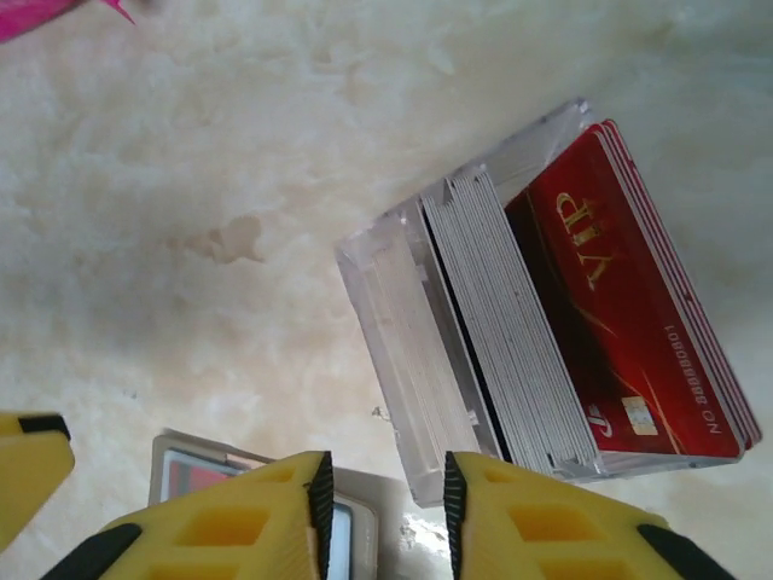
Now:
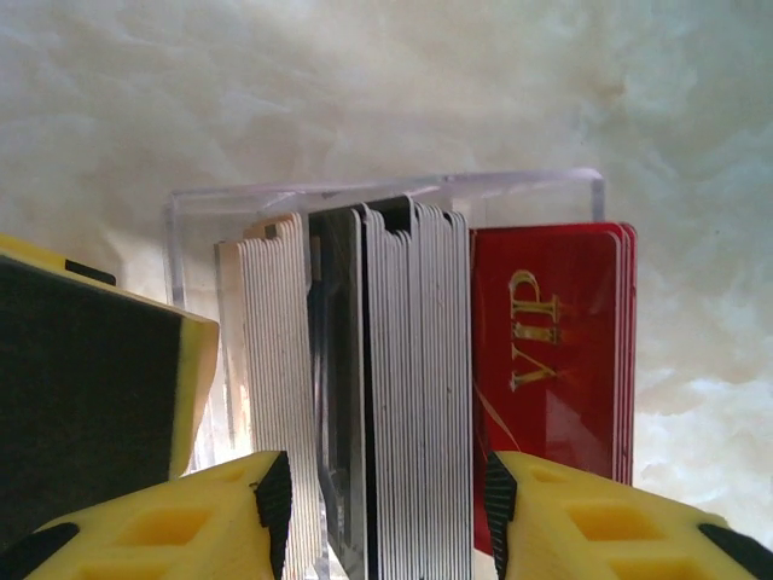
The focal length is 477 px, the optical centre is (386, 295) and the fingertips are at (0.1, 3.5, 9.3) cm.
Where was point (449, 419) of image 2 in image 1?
[524, 314]
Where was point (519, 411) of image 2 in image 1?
[604, 304]
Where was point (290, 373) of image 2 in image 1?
[422, 325]
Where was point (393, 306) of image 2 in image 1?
[456, 250]
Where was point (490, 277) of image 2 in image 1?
[545, 211]
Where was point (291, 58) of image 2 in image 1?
[403, 144]
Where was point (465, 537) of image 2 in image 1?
[575, 412]
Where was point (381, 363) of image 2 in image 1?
[460, 290]
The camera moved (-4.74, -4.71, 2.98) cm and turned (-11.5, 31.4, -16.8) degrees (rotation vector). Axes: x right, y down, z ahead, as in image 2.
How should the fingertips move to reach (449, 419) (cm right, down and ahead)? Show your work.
Match in image 1: (524, 314)
Lens distortion: small
Corrected for the turn = (524, 314) rotated by (11.5, -31.4, 16.8) degrees = (262, 217)
Shift in y = 217 - 419 = -202 px
Pixels from centre = 217 - 295 = -78 px
Depth = (focal length * move down - pixels from centre * move ahead) / shift = (477 * (-4.71) - (-78) * 2.98) / (-202) = (-2246.67 - (-232.44)) / (-202) = -2014.23 / (-202) = 10.0 cm
Right of the camera = (x - centre x) * depth / focal length = (449 - 386) * 10.0 / 477 = 1.3 cm
Down from the camera = (y - centre y) * depth / focal length = (419 - 295) * 10.0 / 477 = 2.6 cm
Offset = (right, down, depth) - fingertips = (1.3, 2.6, 10.0) - (0.1, 3.5, 9.3) = (1.2, -0.9, 0.7) cm
If I closed now, would that point be between the fingertips? maybe
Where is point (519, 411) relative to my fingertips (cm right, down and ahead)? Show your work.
Match in image 1: (604, 304)
Lens distortion: small
Corrected for the turn = (604, 304) rotated by (11.5, -31.4, 16.8) degrees = (335, 231)
Shift in x = 335 - 519 = -184 px
Pixels from centre = 335 - 386 = -51 px
Depth = (focal length * move right - pixels from centre * move ahead) / shift = (477 * (-4.74) - (-51) * 2.98) / (-184) = (-2260.98 - (-151.98)) / (-184) = -2109 / (-184) = 11.5 cm
Right of the camera = (x - centre x) * depth / focal length = (519 - 386) * 11.5 / 477 = 3.2 cm
Down from the camera = (y - centre y) * depth / focal length = (411 - 295) * 11.5 / 477 = 2.8 cm
Offset = (right, down, depth) - fingertips = (3.2, 2.8, 11.5) - (0.1, 3.5, 9.3) = (3.1, -0.7, 2.2) cm
If I closed now, would that point be between the fingertips? no
